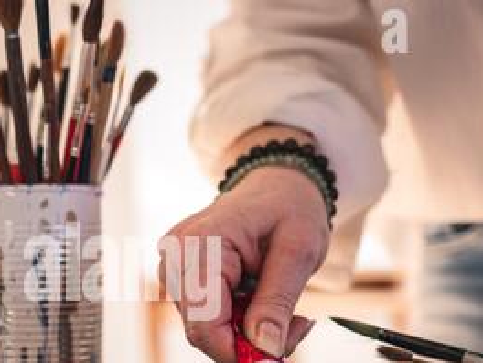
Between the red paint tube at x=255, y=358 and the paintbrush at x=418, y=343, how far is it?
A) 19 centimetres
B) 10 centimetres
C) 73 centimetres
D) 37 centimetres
B
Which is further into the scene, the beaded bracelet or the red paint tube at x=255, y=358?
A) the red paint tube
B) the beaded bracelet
B
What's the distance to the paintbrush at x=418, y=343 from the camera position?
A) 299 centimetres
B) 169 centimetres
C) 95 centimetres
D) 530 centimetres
C
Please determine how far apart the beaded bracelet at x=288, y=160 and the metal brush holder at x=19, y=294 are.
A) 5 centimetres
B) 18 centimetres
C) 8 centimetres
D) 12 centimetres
B
